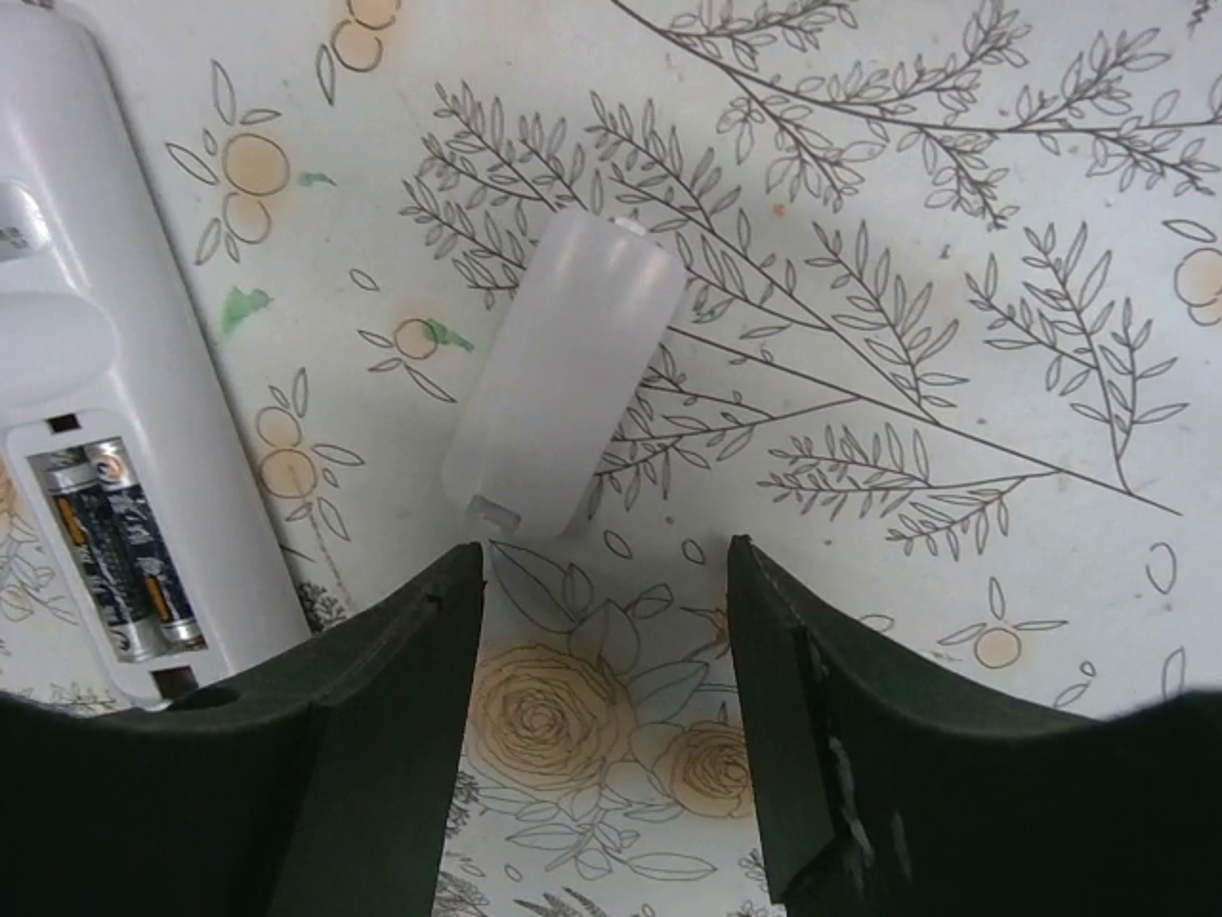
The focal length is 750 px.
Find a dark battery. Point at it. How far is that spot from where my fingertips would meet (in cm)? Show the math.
Where the fingertips would meet: at (604, 563), depth ≈ 14.9 cm
Dark battery: at (111, 467), depth ≈ 13.9 cm
Forward = object depth - fingertip depth = 13.9 - 14.9 = -1.0 cm
Right of the fingertips ≈ -9.2 cm
Down from the fingertips ≈ -1.9 cm
Straight-line distance = √(forward² + right² + down²) = √((-1.0)² + (-9.2)² + (-1.9)²) = 9.4 cm
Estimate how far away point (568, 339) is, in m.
0.141
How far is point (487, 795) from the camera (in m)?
0.178
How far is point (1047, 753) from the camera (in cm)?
4.4
